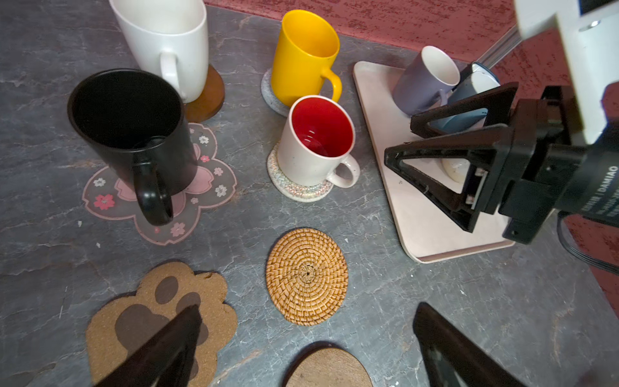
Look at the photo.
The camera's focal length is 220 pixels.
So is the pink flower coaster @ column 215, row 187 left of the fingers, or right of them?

Left

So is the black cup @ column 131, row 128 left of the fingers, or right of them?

Left

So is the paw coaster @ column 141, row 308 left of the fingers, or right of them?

Left

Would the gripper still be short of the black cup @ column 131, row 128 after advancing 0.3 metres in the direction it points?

No

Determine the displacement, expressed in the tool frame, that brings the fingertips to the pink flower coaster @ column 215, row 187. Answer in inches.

Left by 4.5 inches, down by 1.3 inches, forward by 7.5 inches

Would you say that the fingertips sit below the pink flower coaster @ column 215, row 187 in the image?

Yes

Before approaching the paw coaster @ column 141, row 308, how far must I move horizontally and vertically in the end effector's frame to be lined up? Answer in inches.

Left by 6.3 inches, down by 4.0 inches

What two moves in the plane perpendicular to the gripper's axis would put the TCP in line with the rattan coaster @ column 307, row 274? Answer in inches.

Right by 0.1 inches, down by 4.8 inches

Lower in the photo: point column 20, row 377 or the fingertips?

Point column 20, row 377

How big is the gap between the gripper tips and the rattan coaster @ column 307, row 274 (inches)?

7.3 inches

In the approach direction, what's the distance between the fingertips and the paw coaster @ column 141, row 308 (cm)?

8.2 centimetres

